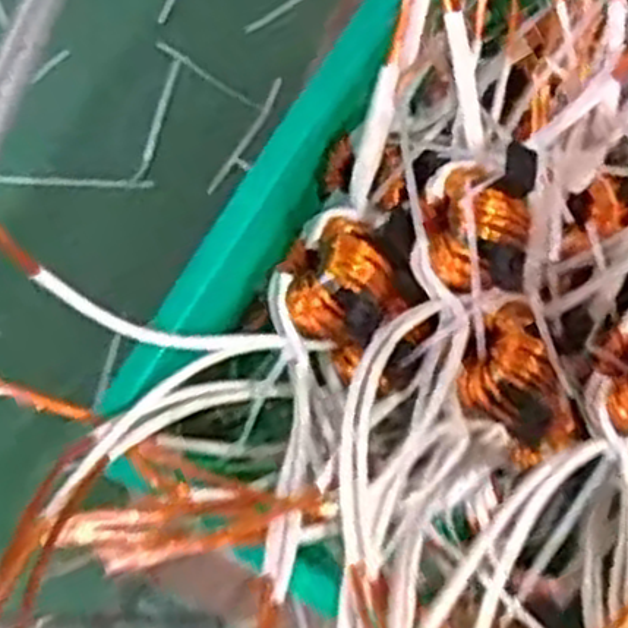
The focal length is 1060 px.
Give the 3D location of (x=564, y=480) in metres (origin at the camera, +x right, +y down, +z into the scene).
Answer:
(0.171, 0.113, 0.726)

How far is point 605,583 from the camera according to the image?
74.1cm

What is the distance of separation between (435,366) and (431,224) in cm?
9.8

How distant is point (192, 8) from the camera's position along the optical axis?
3.727 feet

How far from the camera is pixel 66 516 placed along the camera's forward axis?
623 millimetres

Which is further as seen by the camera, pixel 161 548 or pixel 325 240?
pixel 325 240

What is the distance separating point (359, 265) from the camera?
72.8 cm

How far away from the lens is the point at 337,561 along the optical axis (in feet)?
2.299

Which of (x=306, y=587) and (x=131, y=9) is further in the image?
(x=131, y=9)

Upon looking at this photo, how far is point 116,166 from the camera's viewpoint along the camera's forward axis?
109.0 cm

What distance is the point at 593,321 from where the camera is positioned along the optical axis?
769mm

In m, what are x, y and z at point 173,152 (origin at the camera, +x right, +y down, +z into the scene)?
(-0.144, -0.166, 1.090)

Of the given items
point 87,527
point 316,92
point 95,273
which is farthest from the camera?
point 95,273

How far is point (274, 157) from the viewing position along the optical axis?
710 millimetres

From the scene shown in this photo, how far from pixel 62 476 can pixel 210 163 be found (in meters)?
0.519

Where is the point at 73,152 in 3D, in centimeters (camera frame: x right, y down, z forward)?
(-24.4, -16.6, 109.2)

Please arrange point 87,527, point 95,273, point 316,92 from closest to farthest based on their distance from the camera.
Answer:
point 87,527, point 316,92, point 95,273

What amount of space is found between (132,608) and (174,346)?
234mm

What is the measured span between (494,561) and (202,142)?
563 mm

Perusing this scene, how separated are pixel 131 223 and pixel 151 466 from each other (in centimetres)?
43.7

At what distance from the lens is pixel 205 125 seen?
1091 mm

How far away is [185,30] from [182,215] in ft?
0.688

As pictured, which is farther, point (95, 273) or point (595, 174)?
point (95, 273)
